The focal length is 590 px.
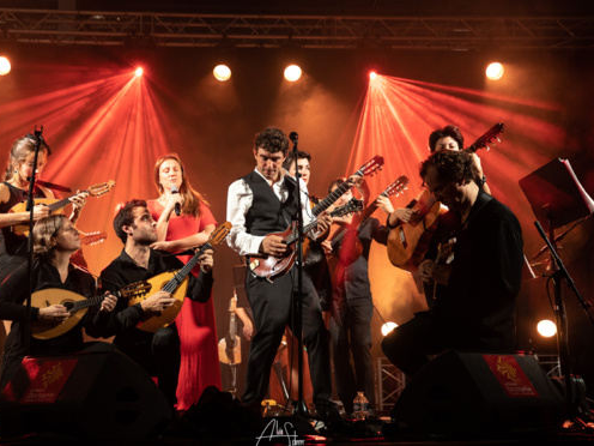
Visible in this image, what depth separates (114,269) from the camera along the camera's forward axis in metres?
5.02

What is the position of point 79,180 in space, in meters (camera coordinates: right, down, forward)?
(-3.10, -0.61, 8.37)

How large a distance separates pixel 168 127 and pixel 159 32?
1327 mm

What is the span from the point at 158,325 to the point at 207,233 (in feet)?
4.65

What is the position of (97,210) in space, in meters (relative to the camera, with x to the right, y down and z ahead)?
(-2.85, -0.18, 8.39)

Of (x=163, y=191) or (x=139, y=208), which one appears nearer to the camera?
(x=139, y=208)

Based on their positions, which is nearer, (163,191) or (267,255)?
(267,255)

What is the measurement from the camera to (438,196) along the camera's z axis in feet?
12.8

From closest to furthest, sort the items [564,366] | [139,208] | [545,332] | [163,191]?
[564,366] < [139,208] < [163,191] < [545,332]

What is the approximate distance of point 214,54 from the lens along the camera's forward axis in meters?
8.56

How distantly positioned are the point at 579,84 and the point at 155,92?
240 inches

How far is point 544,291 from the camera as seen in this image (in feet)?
26.2

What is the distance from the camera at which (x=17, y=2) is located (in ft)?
29.1

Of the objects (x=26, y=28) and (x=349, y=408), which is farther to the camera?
(x=26, y=28)

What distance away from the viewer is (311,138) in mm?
8741

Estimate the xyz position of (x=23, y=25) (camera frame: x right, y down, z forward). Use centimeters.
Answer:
(-369, -266, 791)

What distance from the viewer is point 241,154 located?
340 inches

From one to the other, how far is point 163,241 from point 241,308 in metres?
2.24

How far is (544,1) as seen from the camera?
28.1 ft

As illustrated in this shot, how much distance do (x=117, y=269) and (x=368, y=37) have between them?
516 centimetres

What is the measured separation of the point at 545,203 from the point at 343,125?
4128mm

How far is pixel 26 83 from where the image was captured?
8.32 metres

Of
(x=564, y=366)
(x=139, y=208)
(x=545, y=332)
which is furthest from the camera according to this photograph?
(x=545, y=332)
